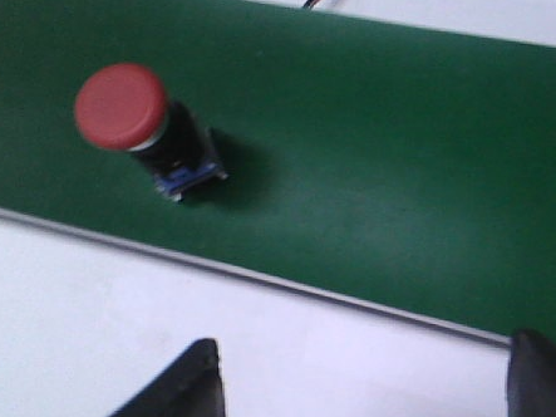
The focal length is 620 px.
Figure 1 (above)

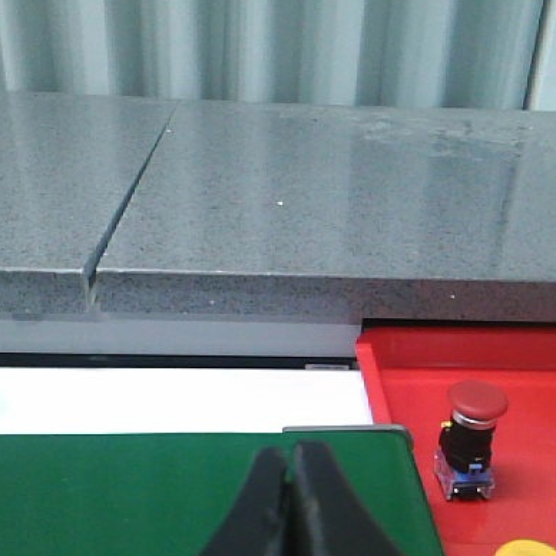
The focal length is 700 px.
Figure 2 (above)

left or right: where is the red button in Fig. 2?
right
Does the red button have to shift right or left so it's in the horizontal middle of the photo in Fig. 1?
right
